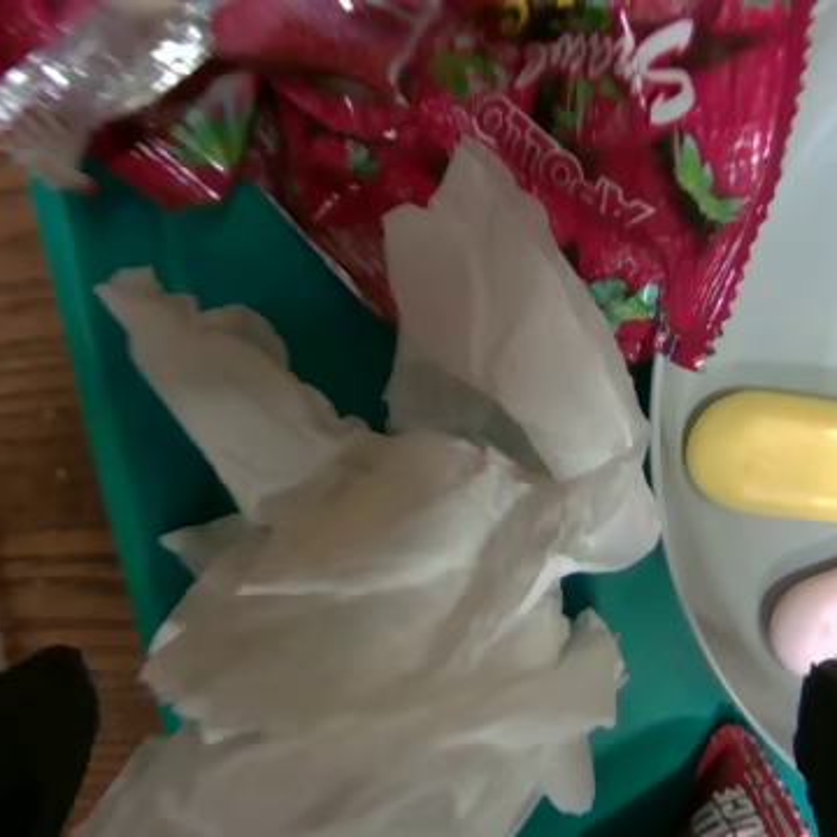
**is it lined up with the white tissue seen at (382, 675) within 1 in or not**
Yes

**Need depth of the white tissue seen at (382, 675) from the camera. Round it.**
I'd say 4 in.

